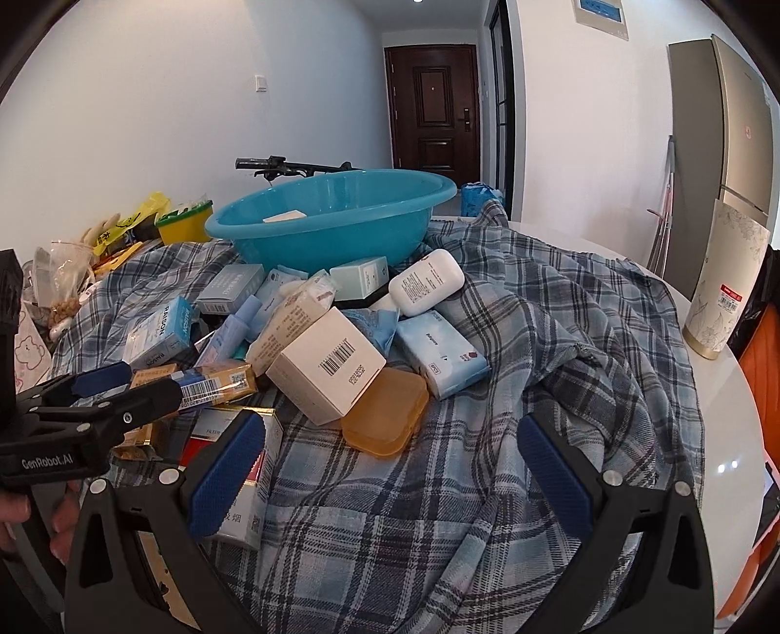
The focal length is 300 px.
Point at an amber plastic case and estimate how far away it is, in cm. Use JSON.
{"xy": [385, 415], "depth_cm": 17.4}
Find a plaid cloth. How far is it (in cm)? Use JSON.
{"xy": [488, 512], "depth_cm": 11.8}
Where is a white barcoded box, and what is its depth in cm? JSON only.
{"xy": [327, 366], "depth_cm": 17.0}
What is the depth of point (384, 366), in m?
0.207
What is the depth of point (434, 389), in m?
0.197
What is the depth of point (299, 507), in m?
0.135
